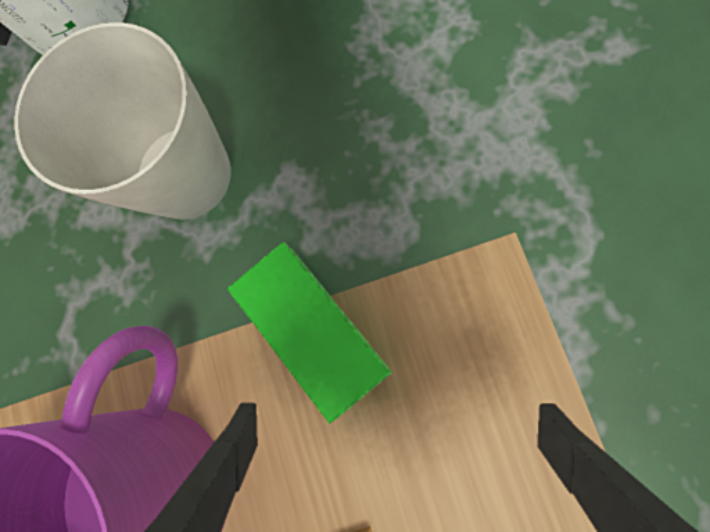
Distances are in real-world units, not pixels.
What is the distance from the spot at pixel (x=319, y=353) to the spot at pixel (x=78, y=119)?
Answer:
About 6.5 inches.
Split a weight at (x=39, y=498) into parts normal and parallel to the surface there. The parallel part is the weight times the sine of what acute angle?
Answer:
About 89°.
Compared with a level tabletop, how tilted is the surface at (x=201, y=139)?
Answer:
About 82°.
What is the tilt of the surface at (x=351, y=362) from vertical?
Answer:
About 90°.
